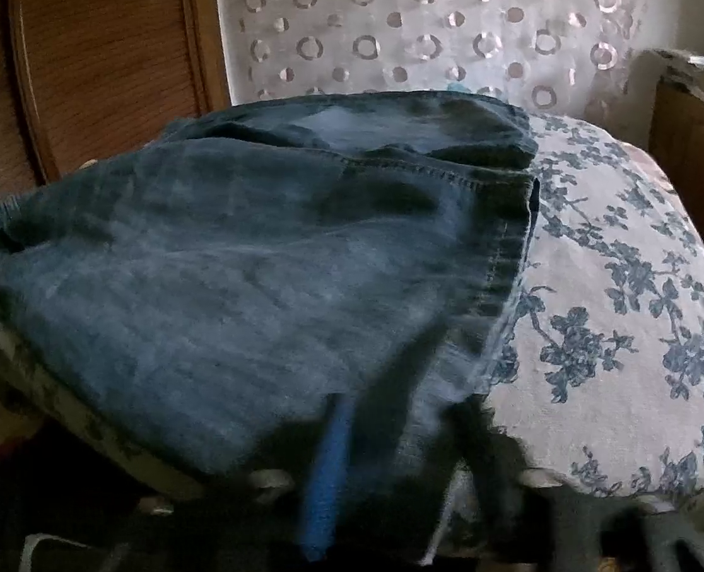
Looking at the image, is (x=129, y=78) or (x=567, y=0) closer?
(x=129, y=78)

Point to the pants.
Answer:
(255, 270)

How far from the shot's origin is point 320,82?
2129mm

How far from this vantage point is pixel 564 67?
5.325 feet

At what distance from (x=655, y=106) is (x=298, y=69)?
203.6 cm

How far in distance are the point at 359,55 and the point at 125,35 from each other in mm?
1375

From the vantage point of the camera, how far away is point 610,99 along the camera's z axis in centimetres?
159.9

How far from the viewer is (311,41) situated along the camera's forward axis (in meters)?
1.987

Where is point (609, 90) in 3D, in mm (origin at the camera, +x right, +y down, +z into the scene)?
(1300, -1069, 1576)

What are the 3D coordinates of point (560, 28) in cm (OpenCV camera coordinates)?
(100.9, -136.1, 151.3)

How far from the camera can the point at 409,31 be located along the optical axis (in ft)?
5.967

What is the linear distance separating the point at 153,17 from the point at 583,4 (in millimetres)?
1921

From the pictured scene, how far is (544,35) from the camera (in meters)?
1.576

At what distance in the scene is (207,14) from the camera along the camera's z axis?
1.840m

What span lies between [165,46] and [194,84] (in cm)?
21.7

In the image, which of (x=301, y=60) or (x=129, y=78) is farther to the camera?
(x=301, y=60)

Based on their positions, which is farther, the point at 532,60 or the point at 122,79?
the point at 532,60

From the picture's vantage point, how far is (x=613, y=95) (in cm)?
157.9
